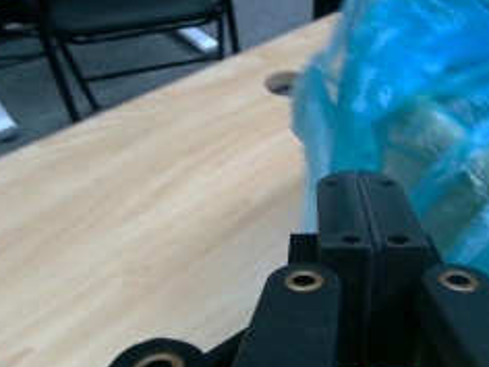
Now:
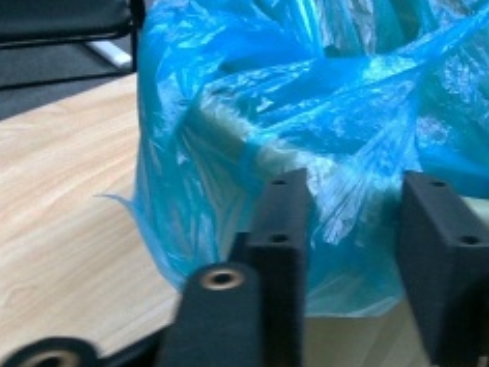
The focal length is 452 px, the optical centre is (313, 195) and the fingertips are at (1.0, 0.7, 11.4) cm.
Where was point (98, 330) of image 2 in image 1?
[206, 312]
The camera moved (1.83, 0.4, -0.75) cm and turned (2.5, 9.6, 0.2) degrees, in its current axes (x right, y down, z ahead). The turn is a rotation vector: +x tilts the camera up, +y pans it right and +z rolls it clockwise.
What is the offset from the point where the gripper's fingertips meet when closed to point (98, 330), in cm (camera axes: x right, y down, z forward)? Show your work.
In image 1: (206, 312)
Lens distortion: small, but the point shifts too little to triangulate reliably
Depth: about 28.2 cm
Right of the camera = (x - centre x) * depth / focal length = (98 - 313) * 28.2 / 452 = -13.4 cm
Down from the camera = (y - centre y) * depth / focal length = (330 - 195) * 28.2 / 452 = 8.4 cm
Offset = (right, down, depth) - fingertips = (-13.4, 8.4, 28.2) - (1.0, 0.7, 11.4) = (-14.4, 7.7, 16.8) cm
Between the fingers? no
